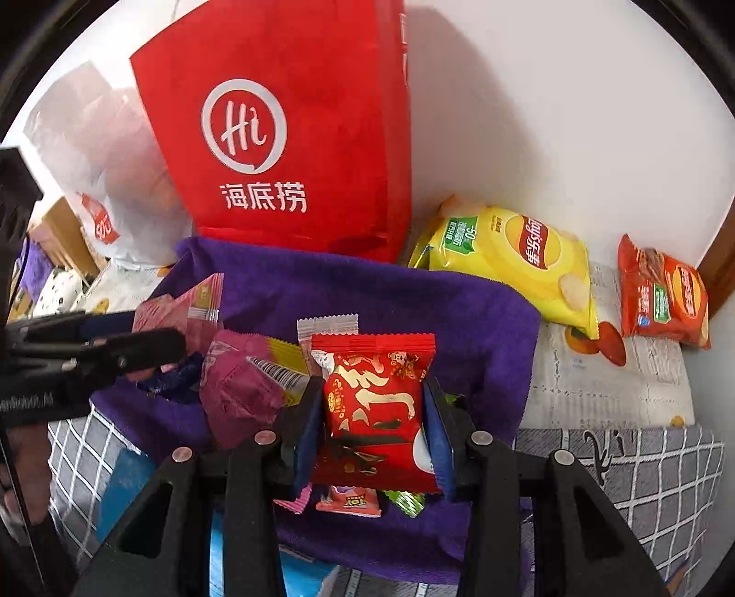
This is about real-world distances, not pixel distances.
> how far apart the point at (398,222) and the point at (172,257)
29.0 cm
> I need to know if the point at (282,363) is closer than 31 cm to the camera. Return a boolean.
true
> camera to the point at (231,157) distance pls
18.6 cm
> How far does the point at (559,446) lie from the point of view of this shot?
15.2 cm
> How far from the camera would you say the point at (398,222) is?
24.2 cm
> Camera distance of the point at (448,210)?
25.3 cm
